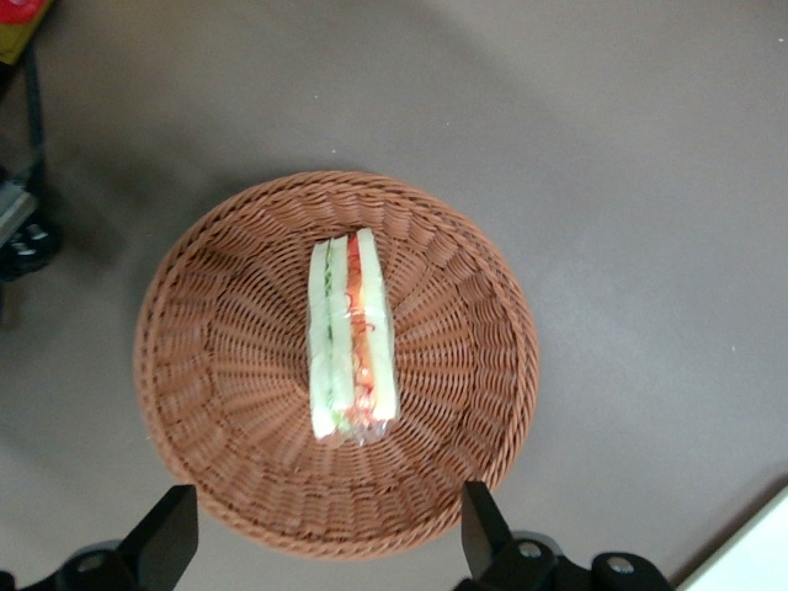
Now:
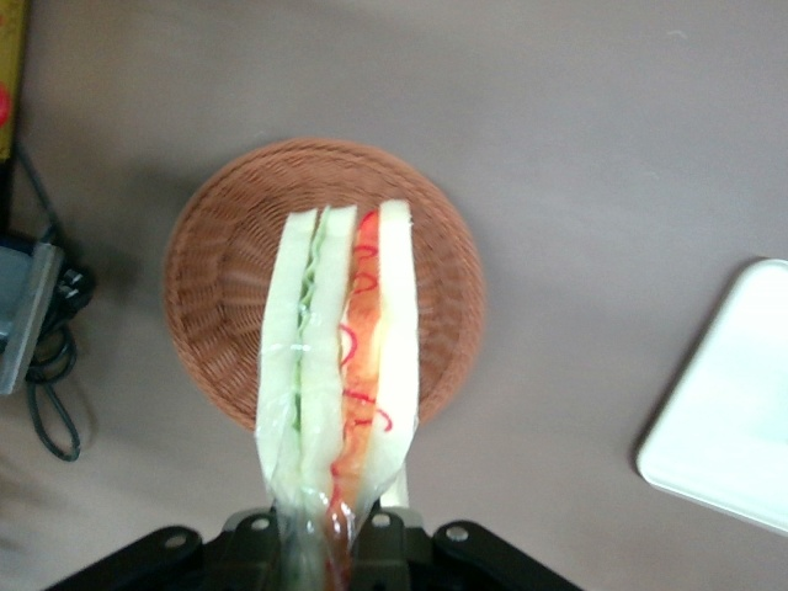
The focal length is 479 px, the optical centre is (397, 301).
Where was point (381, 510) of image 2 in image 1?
on the gripper
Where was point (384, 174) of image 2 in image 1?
[467, 253]
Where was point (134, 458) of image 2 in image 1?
[19, 474]
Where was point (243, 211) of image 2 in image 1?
[281, 231]
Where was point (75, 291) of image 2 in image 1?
[31, 251]
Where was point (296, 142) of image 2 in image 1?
[382, 181]
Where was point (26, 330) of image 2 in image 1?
out of view
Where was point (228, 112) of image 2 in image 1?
[304, 115]
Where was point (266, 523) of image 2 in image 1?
on the gripper
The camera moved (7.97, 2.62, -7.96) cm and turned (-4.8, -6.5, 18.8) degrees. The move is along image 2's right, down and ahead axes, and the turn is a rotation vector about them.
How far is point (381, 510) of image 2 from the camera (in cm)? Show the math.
In image 1: it moves with the camera, so can't triangulate
Estimated depth: about 12.4 cm
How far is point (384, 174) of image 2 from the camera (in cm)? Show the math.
In image 1: (467, 253)
Lens distortion: small
Corrected for the turn = (467, 253) rotated by (4.8, 6.5, -18.8) degrees = (497, 181)
Shift in x = 497 - 384 = 113 px
Pixels from centre = 497 - 397 = 100 px
Depth = (focal length * move right - pixels from centre * move ahead) / shift = (479 * 7.97 - 100 * (-7.96)) / 113 = (3817.63 - (-796)) / 113 = 4613.63 / 113 = 40.8 cm
